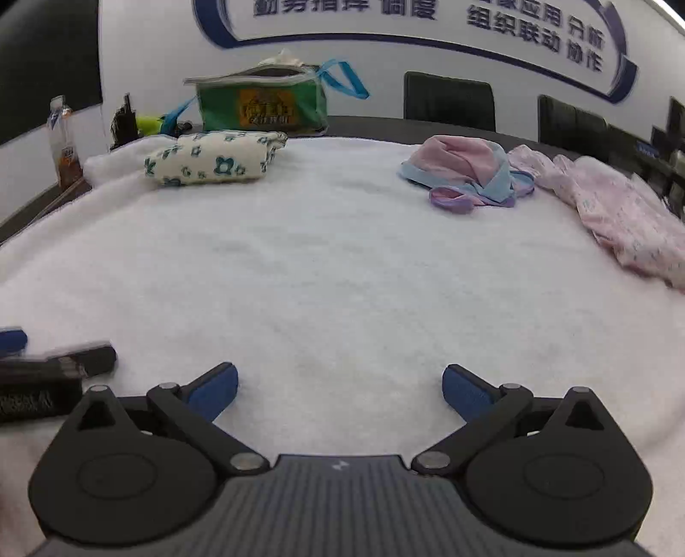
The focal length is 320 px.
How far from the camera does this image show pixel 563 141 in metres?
1.18

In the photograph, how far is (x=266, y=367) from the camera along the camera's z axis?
161mm

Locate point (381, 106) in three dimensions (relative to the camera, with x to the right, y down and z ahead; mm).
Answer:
(320, -1474, 2254)

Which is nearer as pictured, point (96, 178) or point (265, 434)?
point (265, 434)

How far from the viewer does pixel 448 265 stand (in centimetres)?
23.7

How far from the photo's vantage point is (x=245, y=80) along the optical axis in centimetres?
52.4

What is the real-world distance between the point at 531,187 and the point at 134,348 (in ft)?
1.57

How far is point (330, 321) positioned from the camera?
18.8cm

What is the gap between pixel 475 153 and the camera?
0.35 metres

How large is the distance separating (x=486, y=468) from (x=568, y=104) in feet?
6.24

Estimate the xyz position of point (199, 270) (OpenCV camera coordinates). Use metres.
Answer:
(-0.108, -0.016, 0.228)

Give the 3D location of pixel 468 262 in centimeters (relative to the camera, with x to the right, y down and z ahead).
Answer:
(10.1, -2.3, 24.2)

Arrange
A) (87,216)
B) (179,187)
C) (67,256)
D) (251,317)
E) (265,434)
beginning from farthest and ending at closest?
1. (179,187)
2. (87,216)
3. (67,256)
4. (251,317)
5. (265,434)

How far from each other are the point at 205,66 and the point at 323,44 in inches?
39.17

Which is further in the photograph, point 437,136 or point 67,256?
point 437,136

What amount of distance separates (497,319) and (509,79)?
9.199 feet

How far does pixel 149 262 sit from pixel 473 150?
14.92 inches

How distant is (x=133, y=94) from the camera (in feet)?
6.66

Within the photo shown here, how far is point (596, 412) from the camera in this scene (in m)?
0.06

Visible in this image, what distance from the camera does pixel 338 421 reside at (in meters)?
0.14

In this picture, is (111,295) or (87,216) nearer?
(111,295)

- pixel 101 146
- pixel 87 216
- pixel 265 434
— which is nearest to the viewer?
pixel 265 434

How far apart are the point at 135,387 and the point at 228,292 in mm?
91
